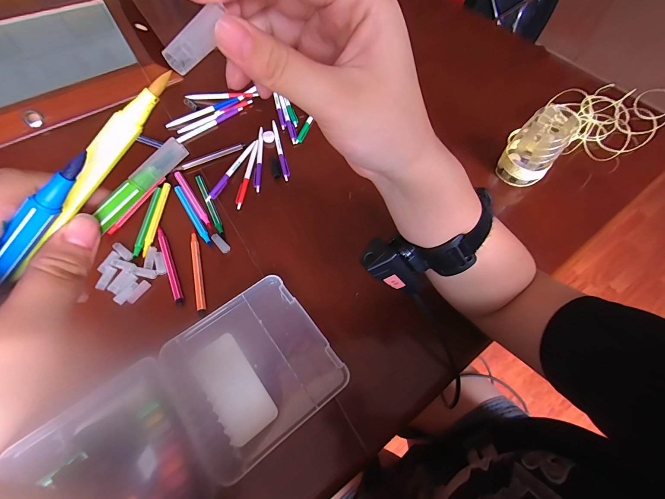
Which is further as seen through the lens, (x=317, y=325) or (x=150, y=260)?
(x=150, y=260)

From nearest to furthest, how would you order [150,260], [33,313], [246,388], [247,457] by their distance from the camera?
[33,313] → [247,457] → [246,388] → [150,260]

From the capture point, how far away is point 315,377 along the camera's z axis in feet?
1.097

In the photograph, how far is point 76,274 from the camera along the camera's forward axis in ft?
0.401

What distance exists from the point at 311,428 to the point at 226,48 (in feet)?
1.760

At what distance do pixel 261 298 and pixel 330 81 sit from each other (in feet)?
0.933

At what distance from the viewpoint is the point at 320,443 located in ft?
1.598

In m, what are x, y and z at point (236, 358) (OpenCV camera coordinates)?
(-0.109, 0.124, 0.335)

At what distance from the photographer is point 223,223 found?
417 mm

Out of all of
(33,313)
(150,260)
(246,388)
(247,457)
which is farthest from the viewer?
(150,260)

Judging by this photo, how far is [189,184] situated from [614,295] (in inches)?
55.18

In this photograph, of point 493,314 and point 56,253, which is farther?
point 493,314

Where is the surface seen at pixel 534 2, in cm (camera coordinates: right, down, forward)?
(83.7, -102.3, 122.4)

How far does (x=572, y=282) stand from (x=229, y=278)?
1.349 meters

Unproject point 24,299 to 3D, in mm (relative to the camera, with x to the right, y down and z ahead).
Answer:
(-109, 18, 105)

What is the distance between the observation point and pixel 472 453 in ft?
1.122

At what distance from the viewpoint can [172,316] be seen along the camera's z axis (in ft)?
1.150

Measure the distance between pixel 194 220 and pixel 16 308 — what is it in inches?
13.05

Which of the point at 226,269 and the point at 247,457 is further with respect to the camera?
the point at 226,269

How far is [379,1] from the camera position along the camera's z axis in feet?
0.413

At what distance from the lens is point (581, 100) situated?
47.9cm

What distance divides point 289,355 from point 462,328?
0.201 meters

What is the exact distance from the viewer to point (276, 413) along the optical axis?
30.9 centimetres
